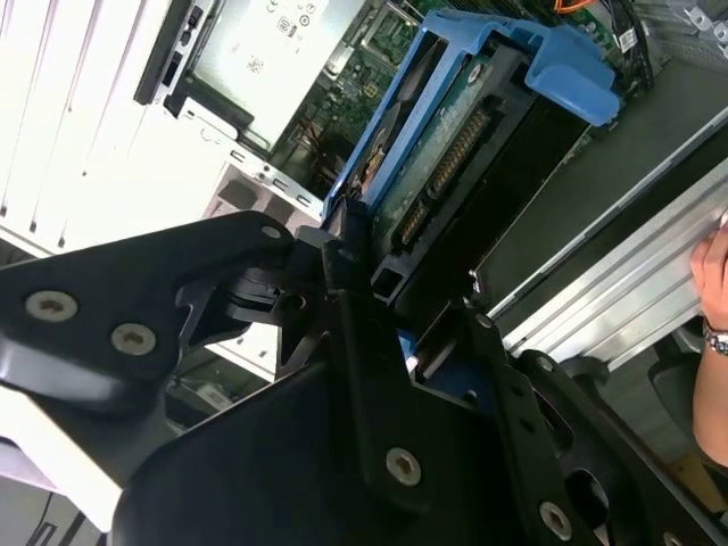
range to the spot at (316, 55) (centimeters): 31.0
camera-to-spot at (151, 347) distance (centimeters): 6.9
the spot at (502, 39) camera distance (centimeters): 11.1
